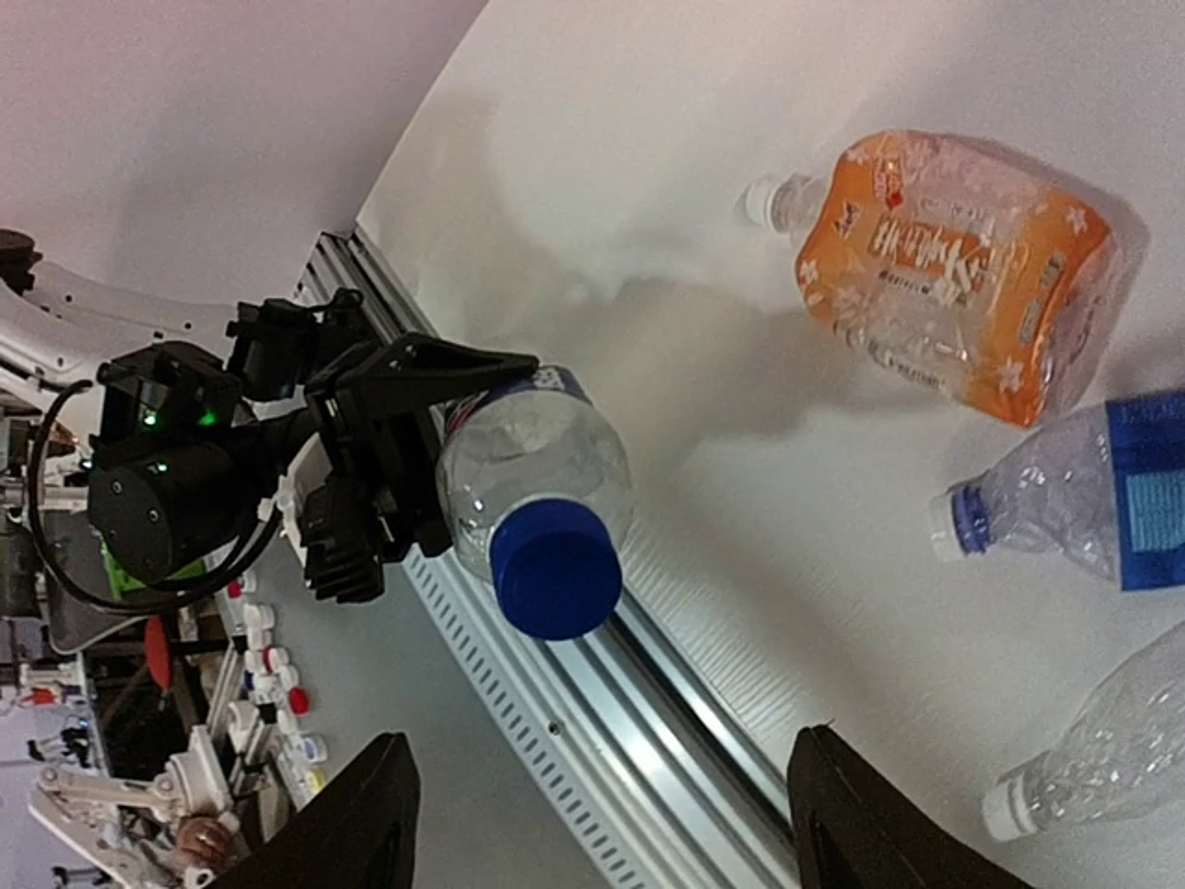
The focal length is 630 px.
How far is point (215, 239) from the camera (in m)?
0.617
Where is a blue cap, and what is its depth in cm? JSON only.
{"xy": [558, 569], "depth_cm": 13.5}
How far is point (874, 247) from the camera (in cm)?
27.5
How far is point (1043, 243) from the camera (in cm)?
19.7
